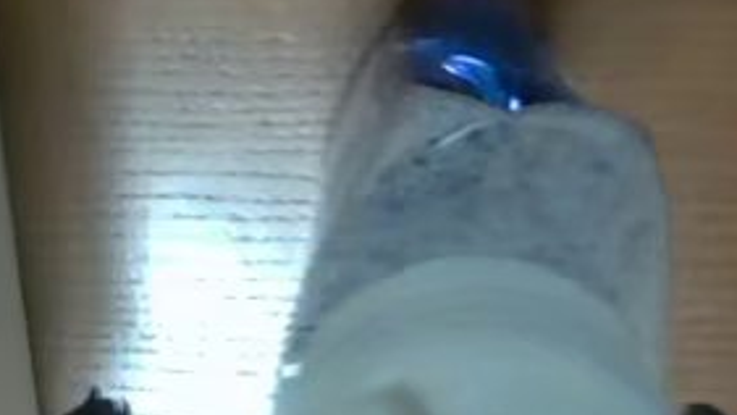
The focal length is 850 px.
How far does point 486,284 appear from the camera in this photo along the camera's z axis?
8.4 cm

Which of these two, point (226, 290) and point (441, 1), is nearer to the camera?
point (441, 1)

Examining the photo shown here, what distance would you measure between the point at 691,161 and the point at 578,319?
0.132m

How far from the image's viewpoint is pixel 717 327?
0.704ft

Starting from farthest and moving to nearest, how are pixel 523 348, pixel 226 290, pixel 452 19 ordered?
pixel 226 290, pixel 452 19, pixel 523 348

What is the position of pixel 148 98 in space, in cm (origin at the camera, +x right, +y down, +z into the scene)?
(-5.1, -2.5, 19.8)

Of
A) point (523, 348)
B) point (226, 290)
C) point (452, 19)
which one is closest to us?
point (523, 348)

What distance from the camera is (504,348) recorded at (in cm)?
7.9

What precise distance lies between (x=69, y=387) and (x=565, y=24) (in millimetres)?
152

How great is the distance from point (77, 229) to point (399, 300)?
5.60 inches

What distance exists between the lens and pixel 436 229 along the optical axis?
9.1cm

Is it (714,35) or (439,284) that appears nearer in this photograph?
(439,284)

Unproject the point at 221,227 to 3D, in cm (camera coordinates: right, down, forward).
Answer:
(-3.5, 0.5, 20.8)

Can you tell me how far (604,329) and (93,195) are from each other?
151 millimetres

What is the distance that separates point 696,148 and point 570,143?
115 mm

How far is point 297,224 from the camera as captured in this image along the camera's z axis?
0.207m

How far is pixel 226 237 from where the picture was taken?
20.8cm

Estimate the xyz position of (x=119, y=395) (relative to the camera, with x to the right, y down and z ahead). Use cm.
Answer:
(-6.3, 4.8, 22.2)

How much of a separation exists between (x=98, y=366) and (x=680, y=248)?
0.487 feet

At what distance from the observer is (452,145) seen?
0.320 feet

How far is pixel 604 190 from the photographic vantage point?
0.321ft

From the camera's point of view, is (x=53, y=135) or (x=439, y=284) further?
(x=53, y=135)

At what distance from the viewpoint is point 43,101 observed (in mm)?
198
